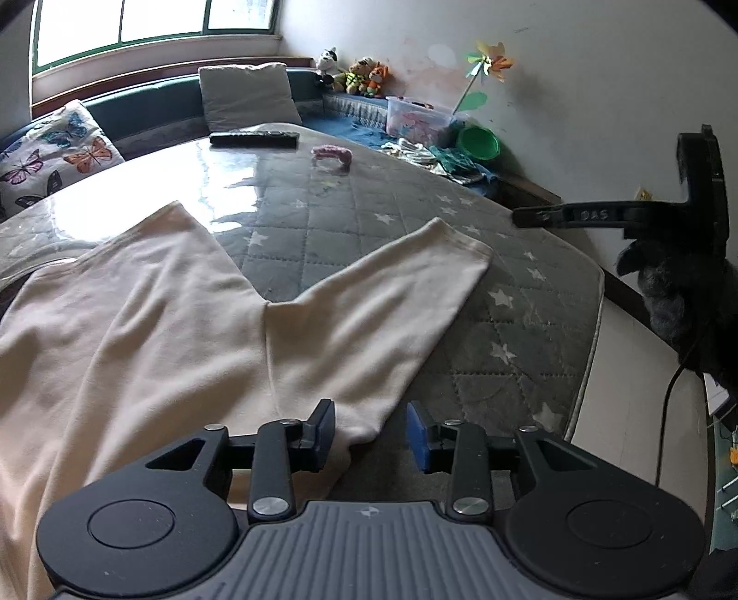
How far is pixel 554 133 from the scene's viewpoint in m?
1.398

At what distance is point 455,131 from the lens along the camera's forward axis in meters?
1.587

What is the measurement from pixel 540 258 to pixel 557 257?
0.038 metres

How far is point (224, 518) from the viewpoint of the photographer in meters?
0.051

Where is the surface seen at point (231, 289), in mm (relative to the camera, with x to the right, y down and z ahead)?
(-102, -26, 234)

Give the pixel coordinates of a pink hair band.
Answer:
(332, 155)

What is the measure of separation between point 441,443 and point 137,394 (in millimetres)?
170

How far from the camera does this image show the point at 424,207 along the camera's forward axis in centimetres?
40.6

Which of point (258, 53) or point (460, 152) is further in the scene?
point (258, 53)

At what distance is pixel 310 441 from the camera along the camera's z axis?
0.349 feet

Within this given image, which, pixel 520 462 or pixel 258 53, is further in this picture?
pixel 258 53

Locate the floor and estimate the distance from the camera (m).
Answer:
(637, 397), 1.228 m

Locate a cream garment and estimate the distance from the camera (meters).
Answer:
(152, 333), 0.196 meters

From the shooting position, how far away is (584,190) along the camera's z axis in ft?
4.796

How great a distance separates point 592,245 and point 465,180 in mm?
825

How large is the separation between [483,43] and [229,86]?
137.2cm

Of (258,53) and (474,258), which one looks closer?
(474,258)

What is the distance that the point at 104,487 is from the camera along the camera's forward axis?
5.2cm

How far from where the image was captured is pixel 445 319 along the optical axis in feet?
0.842

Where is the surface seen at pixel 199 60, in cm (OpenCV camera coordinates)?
(-125.6, -191.7, 168.4)

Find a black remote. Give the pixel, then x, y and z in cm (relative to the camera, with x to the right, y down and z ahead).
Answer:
(255, 139), at (-20.1, -32.0, 50.3)

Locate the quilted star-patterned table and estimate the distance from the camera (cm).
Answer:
(517, 333), 26.7 cm
